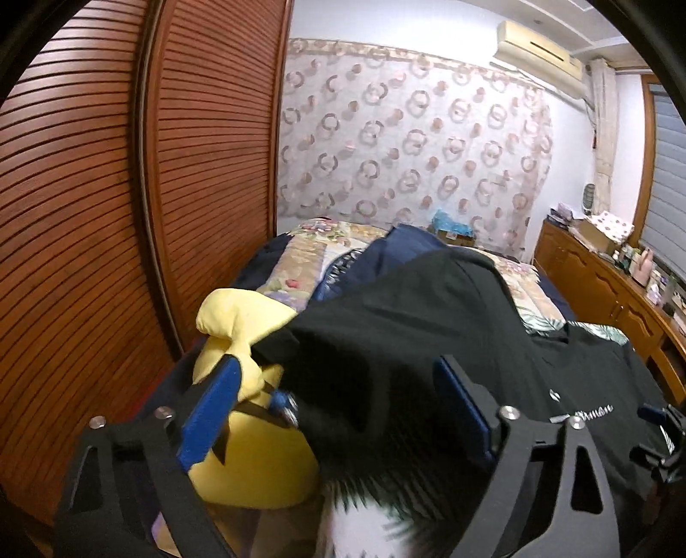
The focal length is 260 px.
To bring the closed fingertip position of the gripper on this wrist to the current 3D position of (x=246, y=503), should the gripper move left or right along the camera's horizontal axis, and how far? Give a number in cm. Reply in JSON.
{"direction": "left", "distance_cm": 11.2}

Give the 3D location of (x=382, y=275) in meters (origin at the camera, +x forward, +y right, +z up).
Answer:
(0.248, 0.043, 0.013)

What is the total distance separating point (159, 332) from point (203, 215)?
33.9 centimetres

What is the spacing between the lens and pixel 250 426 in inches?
11.09

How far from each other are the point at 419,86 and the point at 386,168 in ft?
2.327

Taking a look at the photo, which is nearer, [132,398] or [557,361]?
[557,361]

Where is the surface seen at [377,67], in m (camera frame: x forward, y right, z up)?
(1.410, 0.291, 1.604)

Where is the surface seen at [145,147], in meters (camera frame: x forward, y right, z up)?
(0.354, -0.367, 0.269)

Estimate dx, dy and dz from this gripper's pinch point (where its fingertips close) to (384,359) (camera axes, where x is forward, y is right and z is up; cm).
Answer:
(1.6, 2.8, -0.6)

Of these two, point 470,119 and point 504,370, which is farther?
point 470,119

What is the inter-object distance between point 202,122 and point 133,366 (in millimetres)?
627

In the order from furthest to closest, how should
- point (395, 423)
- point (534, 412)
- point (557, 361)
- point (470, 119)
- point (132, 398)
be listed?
1. point (470, 119)
2. point (132, 398)
3. point (557, 361)
4. point (534, 412)
5. point (395, 423)

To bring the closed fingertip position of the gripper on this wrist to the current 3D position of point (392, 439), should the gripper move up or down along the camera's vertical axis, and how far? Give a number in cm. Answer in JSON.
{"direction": "down", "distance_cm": 5.7}

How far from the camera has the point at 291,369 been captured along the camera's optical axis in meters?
0.164

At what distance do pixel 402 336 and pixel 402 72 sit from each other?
2.062 m

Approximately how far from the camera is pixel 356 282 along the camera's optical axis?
10.39 inches

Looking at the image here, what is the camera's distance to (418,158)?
172.0cm

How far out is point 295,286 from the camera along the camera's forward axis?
74.4cm

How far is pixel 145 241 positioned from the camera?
0.467 meters

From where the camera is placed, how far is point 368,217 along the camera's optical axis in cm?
201.0

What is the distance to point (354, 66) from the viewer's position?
1.431 m

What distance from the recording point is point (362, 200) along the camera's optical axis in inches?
76.80

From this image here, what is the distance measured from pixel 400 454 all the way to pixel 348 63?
217.5cm

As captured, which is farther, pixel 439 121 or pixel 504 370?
pixel 439 121

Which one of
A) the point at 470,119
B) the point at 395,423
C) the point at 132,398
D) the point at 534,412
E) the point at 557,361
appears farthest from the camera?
the point at 470,119

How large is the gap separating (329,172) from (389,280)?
73.69 inches

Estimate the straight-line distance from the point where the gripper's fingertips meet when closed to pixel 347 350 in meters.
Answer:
0.021
